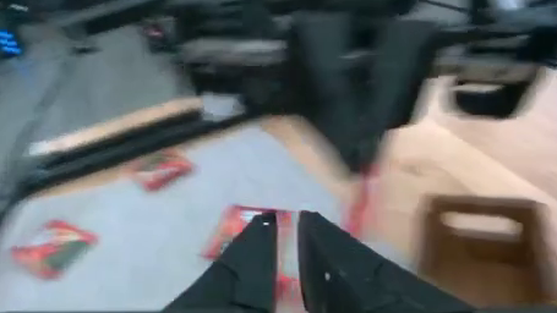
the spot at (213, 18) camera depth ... 204 mm
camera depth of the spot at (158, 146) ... 556 mm
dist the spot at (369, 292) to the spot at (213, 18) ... 175 mm
